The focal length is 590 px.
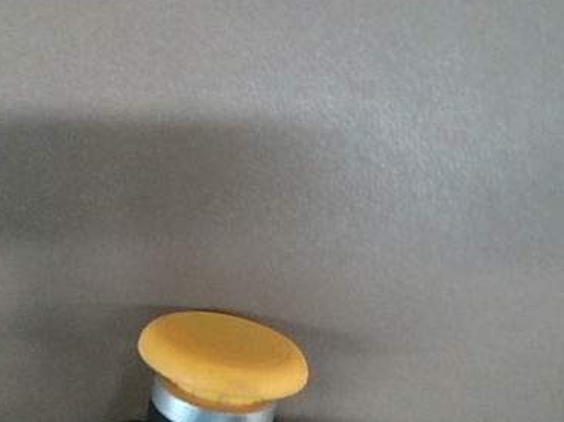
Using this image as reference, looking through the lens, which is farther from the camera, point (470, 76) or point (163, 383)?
point (470, 76)

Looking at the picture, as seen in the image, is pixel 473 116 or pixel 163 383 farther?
pixel 473 116

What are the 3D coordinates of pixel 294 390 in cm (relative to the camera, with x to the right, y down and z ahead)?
(0.3, 4.1, 13.1)

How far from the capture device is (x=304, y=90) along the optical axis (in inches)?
5.71

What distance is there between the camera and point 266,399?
128 millimetres

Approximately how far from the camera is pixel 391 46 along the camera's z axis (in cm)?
14.6

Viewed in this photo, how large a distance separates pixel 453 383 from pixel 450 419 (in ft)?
0.033

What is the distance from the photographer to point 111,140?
0.464ft

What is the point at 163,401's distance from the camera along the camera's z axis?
12.7 cm

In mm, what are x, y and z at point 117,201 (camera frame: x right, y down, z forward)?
(-41, -2, 143)

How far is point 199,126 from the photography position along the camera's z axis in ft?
0.470

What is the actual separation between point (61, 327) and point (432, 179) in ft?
0.329

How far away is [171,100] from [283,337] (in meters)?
0.064

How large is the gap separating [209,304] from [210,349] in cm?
1.8

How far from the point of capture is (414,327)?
15.3 centimetres

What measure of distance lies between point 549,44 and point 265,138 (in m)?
0.072

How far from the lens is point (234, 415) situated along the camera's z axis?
125 mm

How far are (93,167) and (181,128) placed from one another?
24 millimetres

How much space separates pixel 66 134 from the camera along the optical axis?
0.140 metres

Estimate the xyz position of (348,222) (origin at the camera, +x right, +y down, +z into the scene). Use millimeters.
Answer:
(16, 3, 149)
